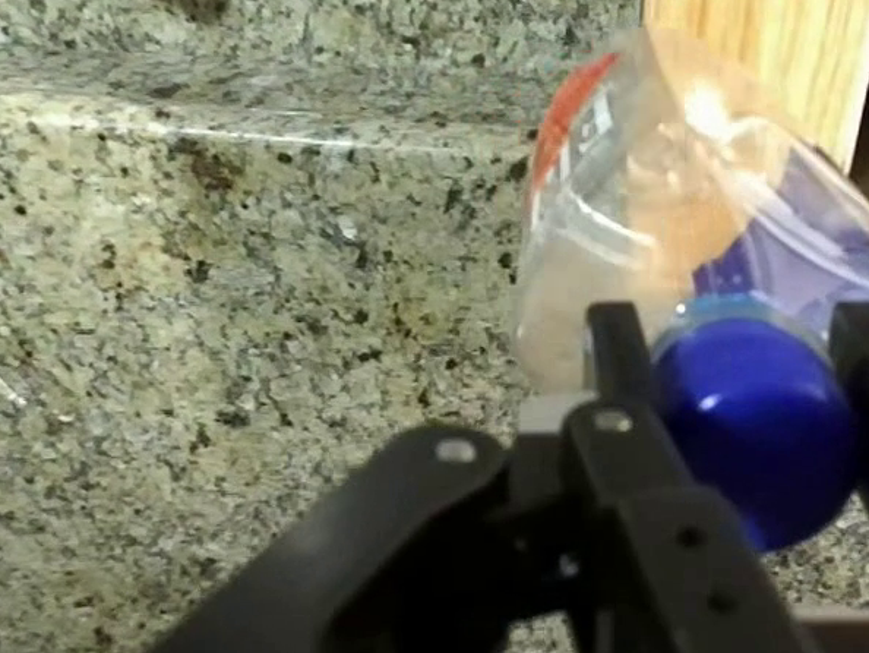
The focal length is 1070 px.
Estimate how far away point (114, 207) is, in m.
0.571
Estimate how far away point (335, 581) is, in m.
0.098
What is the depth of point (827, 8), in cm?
43.4
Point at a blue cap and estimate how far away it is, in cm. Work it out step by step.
Position in the image: (755, 409)
Edge pixels: (709, 322), (818, 530)
Apparent size = √((818 - 709)² + (530 - 322)²) = 235 px
Physical size ≈ 3.3 cm
Depth = focal length · physical size / apparent size = 1070 · 3.3 / 235 = 15.0 cm
